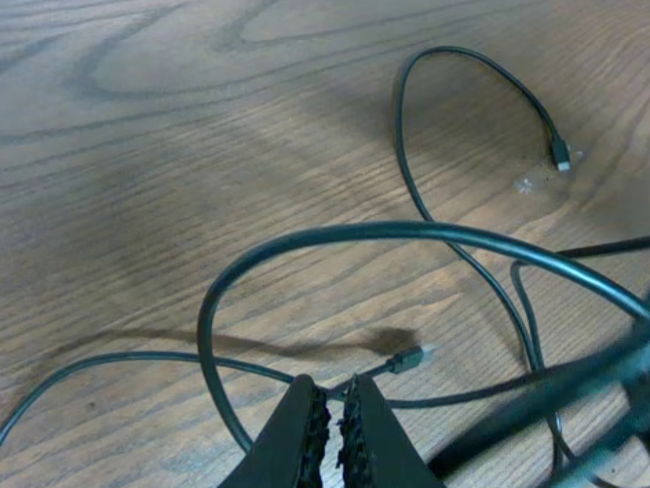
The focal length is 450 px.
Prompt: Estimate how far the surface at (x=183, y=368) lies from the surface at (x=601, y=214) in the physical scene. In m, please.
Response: My estimate is 0.340 metres.

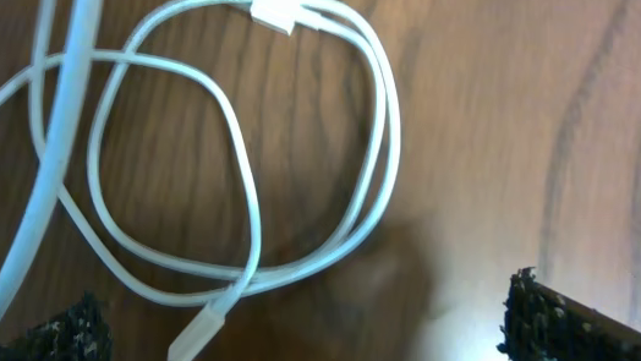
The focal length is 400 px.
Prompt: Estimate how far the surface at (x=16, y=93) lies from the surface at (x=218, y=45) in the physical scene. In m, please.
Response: My estimate is 0.071 metres.

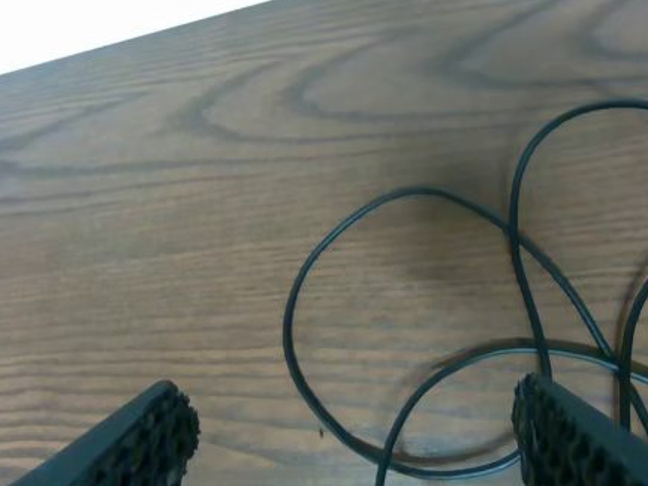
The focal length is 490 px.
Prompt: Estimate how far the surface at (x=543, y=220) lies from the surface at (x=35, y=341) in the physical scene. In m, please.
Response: My estimate is 0.362 metres.

